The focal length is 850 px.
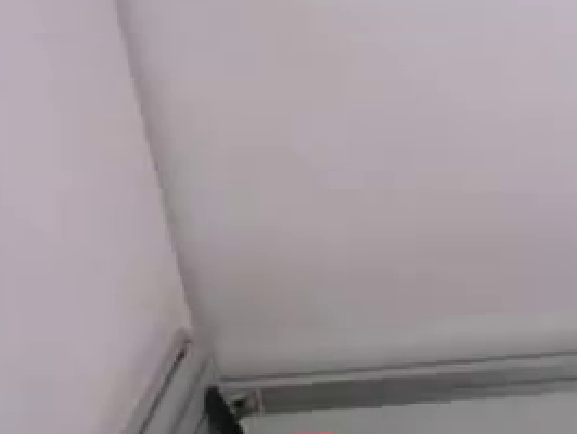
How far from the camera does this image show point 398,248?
96.5 centimetres

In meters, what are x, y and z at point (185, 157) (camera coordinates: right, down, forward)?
(-0.115, -0.066, 0.964)

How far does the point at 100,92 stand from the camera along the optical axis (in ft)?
2.782

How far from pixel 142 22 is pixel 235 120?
142mm

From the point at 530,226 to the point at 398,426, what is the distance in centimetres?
27.3

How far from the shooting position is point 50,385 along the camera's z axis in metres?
0.675

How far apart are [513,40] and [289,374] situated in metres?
0.467

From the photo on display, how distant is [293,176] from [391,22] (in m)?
0.200

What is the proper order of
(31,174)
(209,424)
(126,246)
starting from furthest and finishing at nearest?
(209,424) > (126,246) > (31,174)

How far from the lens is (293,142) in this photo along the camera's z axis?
93.9 centimetres

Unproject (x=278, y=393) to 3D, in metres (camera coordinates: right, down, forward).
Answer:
(-0.011, 0.211, 1.005)

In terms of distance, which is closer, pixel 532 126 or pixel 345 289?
pixel 532 126

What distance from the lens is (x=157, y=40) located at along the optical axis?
0.922 metres

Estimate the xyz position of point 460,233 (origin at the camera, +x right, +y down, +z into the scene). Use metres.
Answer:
(0.194, 0.019, 0.946)

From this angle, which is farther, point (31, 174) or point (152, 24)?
point (152, 24)

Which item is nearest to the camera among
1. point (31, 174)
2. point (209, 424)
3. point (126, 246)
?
point (31, 174)

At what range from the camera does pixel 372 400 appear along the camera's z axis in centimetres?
99.6

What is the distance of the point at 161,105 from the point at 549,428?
1.842 ft

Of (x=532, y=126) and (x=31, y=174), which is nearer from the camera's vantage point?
(x=31, y=174)

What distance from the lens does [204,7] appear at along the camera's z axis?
90.2 cm

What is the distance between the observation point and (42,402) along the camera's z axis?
0.659 metres

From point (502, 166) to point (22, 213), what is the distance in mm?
505

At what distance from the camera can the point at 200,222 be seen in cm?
98.9
